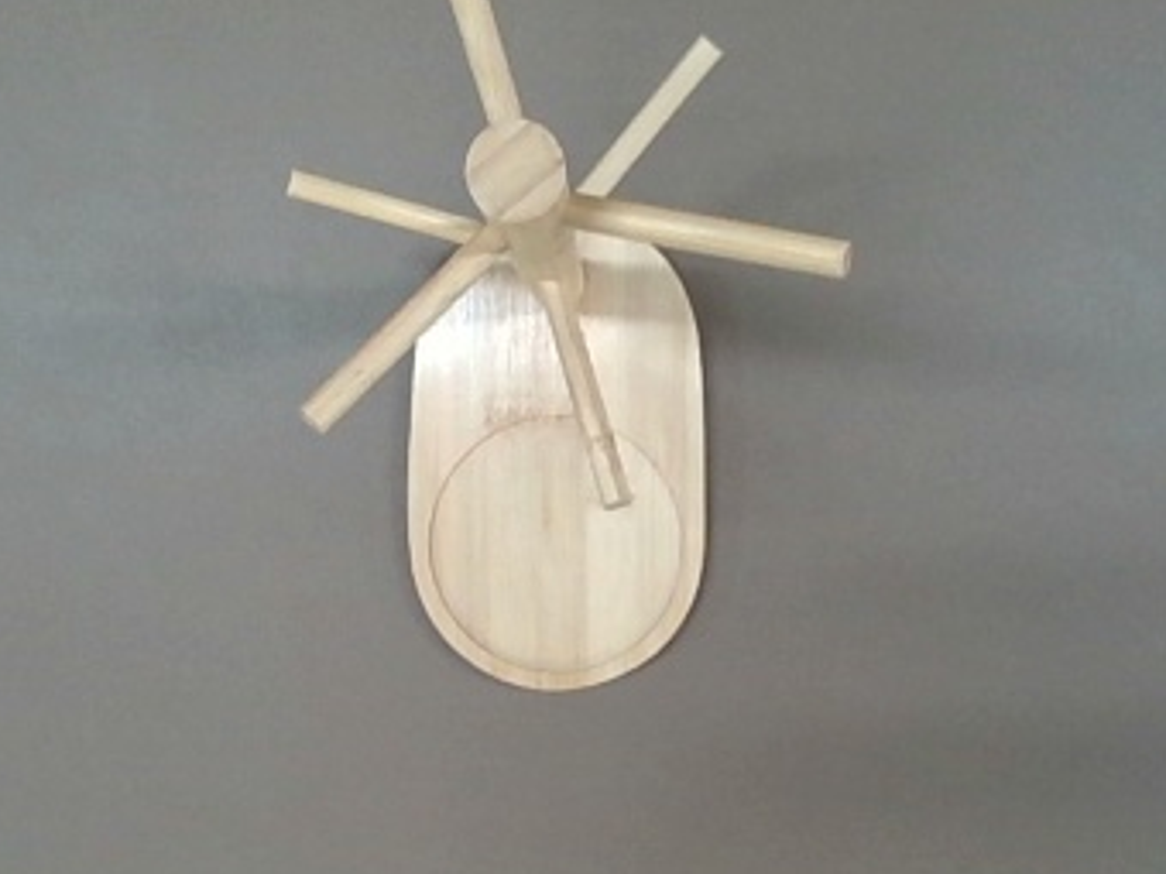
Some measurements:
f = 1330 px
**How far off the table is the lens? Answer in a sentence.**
The lens's height over the table is 0.627 m.

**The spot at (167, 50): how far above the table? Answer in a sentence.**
The spot at (167, 50) is 0.000 m above the table.

